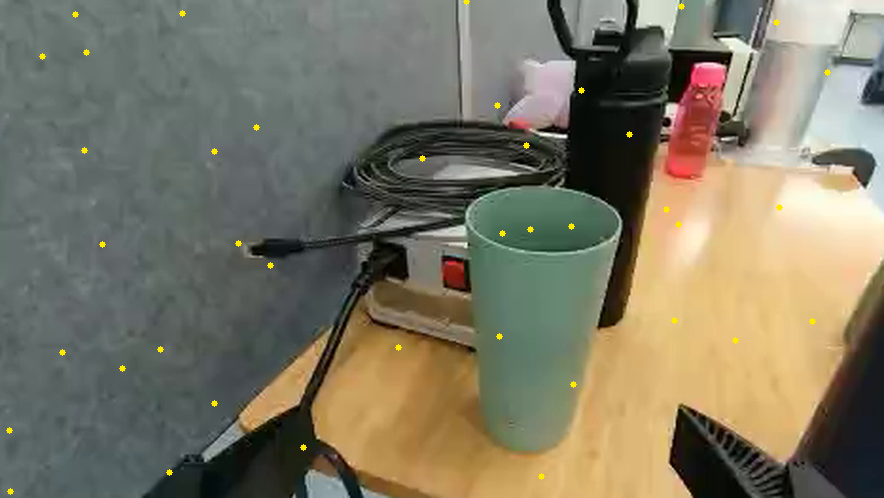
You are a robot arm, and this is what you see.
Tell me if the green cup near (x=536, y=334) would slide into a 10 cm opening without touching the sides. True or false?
true

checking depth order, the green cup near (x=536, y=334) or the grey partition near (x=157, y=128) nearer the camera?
the green cup

